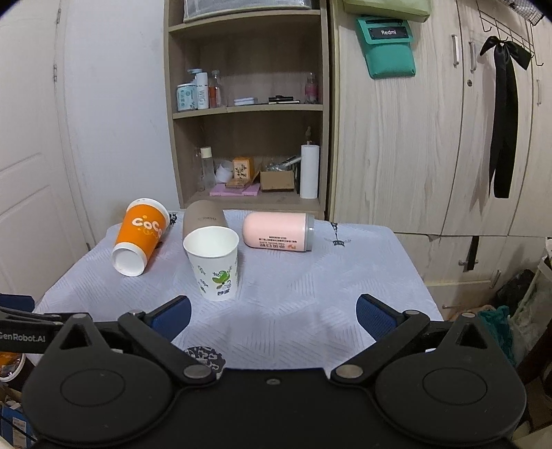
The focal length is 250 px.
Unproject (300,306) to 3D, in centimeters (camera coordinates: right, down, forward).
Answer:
(3.4, 8.4, 31.2)

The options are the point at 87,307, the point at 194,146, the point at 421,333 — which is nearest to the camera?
the point at 421,333

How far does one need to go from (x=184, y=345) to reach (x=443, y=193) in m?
0.781

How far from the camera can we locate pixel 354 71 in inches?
20.86

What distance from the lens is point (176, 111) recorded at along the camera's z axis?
0.703 m

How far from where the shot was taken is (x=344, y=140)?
2.063 ft

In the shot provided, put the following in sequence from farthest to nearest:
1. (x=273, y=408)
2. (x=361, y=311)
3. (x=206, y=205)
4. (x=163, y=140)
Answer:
1. (x=163, y=140)
2. (x=206, y=205)
3. (x=361, y=311)
4. (x=273, y=408)

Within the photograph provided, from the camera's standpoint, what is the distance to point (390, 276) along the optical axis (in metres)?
0.359

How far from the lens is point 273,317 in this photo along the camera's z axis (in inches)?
11.70

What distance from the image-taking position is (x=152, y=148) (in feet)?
3.532

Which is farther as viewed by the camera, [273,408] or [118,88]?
[118,88]

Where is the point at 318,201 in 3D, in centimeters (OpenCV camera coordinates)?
(15.0, -12.0, 81.8)

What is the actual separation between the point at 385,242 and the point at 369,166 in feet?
0.983

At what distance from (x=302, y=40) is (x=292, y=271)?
0.874 meters

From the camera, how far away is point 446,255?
2.483 ft

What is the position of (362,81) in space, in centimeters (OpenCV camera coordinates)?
(23.0, -40.4, 53.9)

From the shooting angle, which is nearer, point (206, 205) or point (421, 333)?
point (421, 333)

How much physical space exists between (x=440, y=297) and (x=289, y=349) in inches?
34.73

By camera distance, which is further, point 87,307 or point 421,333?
point 87,307

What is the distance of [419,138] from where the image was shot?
1.929 ft

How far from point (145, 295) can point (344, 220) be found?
0.591 metres

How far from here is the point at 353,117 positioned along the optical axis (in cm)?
59.3

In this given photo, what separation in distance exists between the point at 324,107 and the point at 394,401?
735 millimetres
